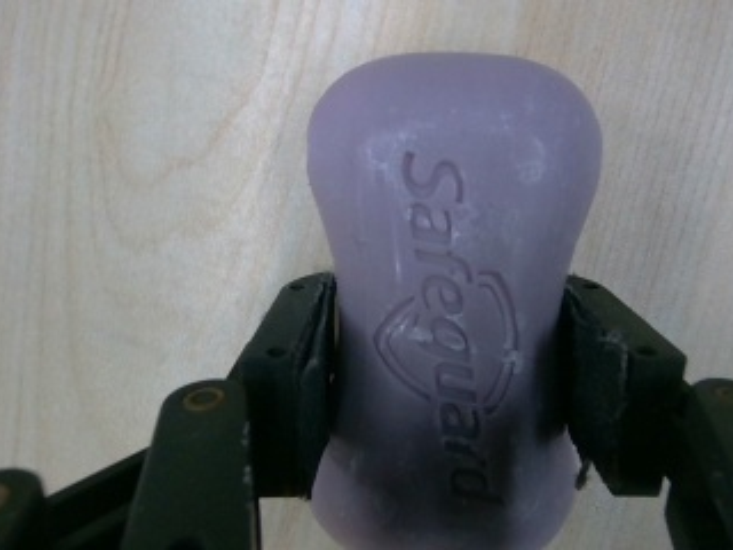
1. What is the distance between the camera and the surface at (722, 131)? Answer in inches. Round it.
That's 4 in.
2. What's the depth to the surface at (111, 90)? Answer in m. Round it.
Approximately 0.11 m.
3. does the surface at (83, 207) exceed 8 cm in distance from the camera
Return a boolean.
true
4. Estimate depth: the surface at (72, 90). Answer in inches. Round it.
4 in.
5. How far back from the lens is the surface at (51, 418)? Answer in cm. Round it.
Depth: 12 cm.
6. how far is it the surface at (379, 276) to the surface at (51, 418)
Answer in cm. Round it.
Approximately 9 cm.
